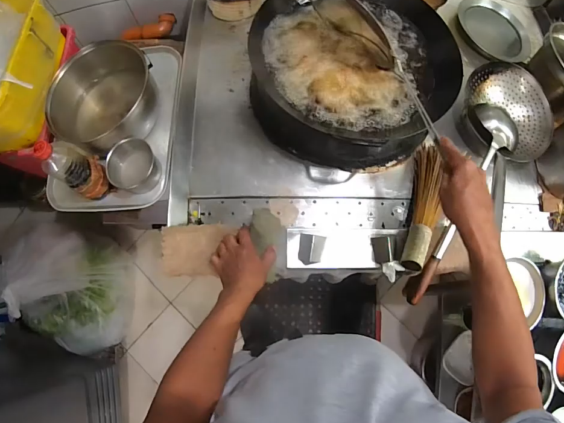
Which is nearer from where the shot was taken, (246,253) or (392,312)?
(246,253)

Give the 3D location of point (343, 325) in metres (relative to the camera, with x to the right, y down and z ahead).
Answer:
(0.236, 0.435, 1.365)

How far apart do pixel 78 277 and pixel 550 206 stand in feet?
4.773

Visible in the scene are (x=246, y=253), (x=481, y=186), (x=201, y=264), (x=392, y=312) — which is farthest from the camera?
(x=392, y=312)

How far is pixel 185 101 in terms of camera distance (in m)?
0.836

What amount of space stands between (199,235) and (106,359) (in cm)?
89.7

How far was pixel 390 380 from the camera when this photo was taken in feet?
1.150

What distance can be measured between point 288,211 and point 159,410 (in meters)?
0.504

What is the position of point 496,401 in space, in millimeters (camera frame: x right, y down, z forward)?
(281, 242, 377)

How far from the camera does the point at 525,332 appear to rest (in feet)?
1.242

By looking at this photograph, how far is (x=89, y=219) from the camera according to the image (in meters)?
1.396

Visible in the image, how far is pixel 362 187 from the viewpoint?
2.687 feet

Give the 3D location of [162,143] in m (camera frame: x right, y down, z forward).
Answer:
(-0.288, -0.168, 0.857)

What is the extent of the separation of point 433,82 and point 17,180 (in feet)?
5.543

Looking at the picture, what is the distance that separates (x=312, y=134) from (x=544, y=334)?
2.420 feet

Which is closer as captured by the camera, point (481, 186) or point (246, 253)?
point (481, 186)

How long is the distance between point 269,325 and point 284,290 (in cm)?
15.2

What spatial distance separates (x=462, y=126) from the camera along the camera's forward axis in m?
0.822

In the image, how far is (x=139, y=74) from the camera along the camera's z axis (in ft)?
2.843

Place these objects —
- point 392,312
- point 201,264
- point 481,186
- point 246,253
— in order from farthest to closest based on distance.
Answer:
point 392,312 → point 201,264 → point 246,253 → point 481,186

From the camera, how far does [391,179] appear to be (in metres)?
0.811

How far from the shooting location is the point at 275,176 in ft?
2.679
